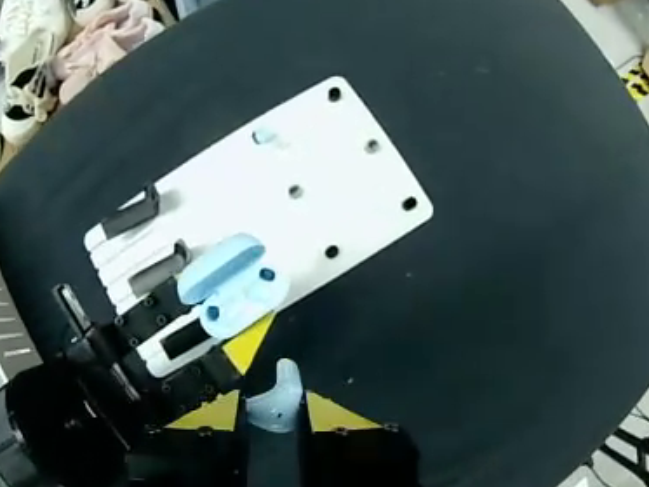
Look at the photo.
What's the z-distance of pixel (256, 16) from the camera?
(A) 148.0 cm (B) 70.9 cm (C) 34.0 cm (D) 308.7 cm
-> C
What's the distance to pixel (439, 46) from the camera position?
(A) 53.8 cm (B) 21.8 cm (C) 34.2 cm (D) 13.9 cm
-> C
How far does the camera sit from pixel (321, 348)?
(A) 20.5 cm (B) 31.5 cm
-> B
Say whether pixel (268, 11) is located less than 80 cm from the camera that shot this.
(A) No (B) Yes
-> B
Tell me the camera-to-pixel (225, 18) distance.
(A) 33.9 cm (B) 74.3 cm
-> A
